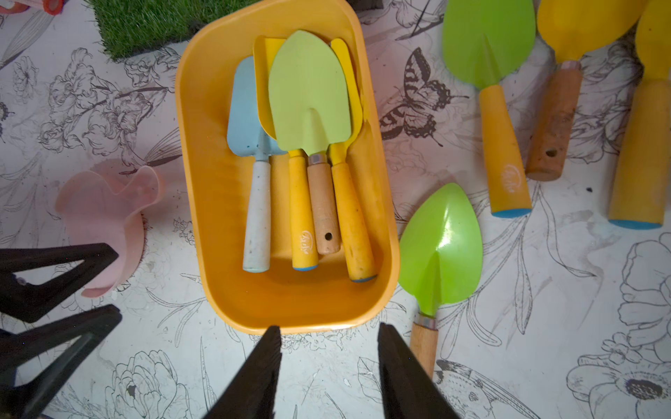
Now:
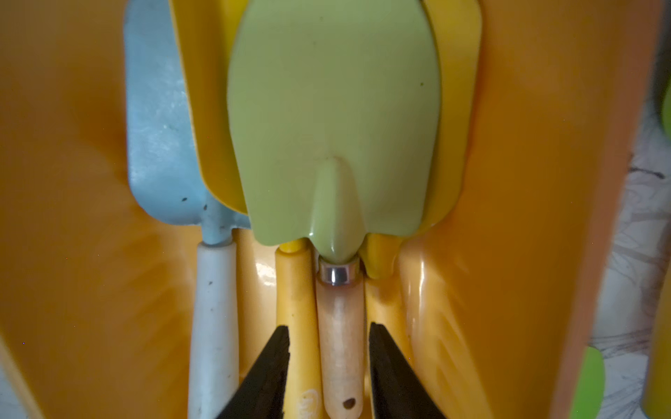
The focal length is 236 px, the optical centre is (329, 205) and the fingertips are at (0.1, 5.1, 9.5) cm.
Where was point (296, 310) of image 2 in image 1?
[297, 184]
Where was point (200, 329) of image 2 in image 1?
[252, 199]
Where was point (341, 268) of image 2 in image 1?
[316, 155]
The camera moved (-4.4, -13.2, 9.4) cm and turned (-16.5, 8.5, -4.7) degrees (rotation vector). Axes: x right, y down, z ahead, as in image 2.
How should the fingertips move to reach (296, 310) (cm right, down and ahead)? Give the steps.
Same point in image 1: (297, 184)
Lens distortion: small
Without the rotation = (297, 184) rotated by (16.5, -8.5, 4.7) degrees = (261, 105)
Parallax in y = 105 − 310 = -205 px
Pixels from centre = 105 − 205 = -100 px
Depth = (focal length × move down − pixels from centre × move ahead) ÷ parallax = (236 × (-13.2) − (-100) × 9.4) ÷ (-205) = (-3115.2 − (-940)) ÷ (-205) = -2175.2 ÷ (-205) = 10.6 cm
Right of the camera ≈ -1.5 cm
Down from the camera ≈ 4.4 cm
From the fingertips = (right, down, depth) − fingertips = (-1.5, 4.4, 10.6) − (0.1, 5.1, 9.5) = (-1.6, -0.7, 1.1) cm
Between the fingers? maybe
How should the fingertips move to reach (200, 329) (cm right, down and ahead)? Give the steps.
Same point in image 1: (252, 199)
Lens distortion: small
Without the rotation = (252, 199) rotated by (16.5, -8.5, 4.7) degrees = (209, 117)
Parallax in y = 117 − 329 = -212 px
Pixels from centre = 117 − 205 = -88 px
Depth = (focal length × move down − pixels from centre × move ahead) ÷ parallax = (236 × (-13.2) − (-88) × 9.4) ÷ (-212) = (-3115.2 − (-827.2)) ÷ (-212) = -2288 ÷ (-212) = 10.8 cm
Right of the camera ≈ -5.9 cm
Down from the camera ≈ 5.3 cm
From the fingertips = (right, down, depth) − fingertips = (-5.9, 5.3, 10.8) − (0.1, 5.1, 9.5) = (-6.0, 0.2, 1.3) cm
Between the fingers? no
